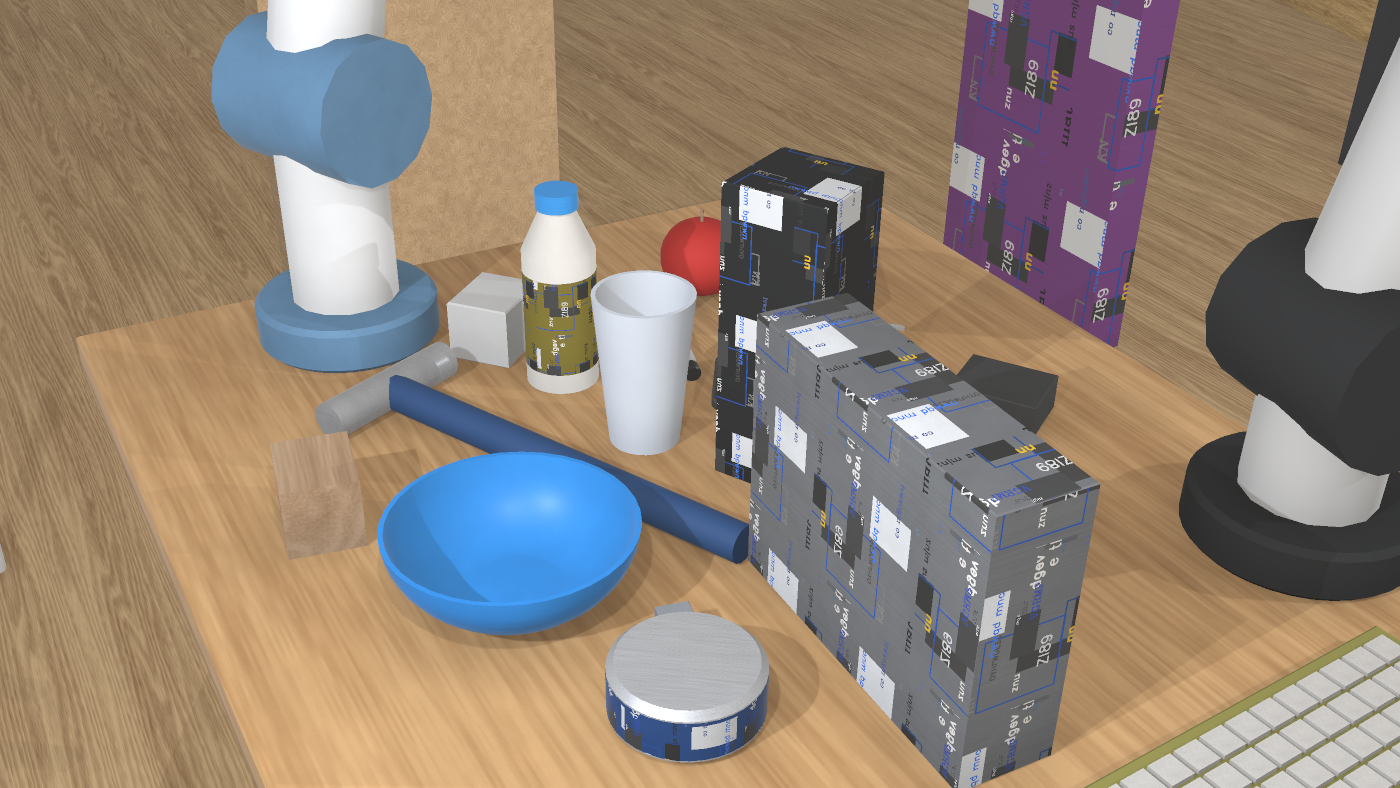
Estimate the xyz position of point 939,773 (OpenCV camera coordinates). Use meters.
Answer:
(0.120, 0.191, 0.743)

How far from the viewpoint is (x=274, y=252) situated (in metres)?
3.138

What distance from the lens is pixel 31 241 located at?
10.395 feet

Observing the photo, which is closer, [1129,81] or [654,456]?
[654,456]

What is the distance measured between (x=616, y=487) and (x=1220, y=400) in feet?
6.697

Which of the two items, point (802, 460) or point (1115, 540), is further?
point (1115, 540)

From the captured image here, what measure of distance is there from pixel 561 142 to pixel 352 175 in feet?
9.011

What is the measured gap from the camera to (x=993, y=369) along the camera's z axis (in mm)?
1045

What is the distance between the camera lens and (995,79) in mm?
2824

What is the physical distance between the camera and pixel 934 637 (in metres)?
0.717

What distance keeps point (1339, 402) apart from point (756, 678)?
0.347 meters

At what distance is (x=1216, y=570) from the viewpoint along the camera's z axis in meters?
0.892

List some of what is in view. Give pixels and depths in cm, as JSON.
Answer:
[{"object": "box", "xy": [917, 534], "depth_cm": 70.9}, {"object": "cup", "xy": [644, 356], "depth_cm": 94.5}]

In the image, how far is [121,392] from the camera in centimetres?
105.3

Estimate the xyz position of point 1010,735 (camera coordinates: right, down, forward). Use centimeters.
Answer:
(15.3, 16.9, 73.0)

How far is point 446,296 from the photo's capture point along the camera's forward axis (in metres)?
1.190

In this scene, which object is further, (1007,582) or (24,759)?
(24,759)

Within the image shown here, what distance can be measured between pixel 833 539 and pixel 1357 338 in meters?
0.300
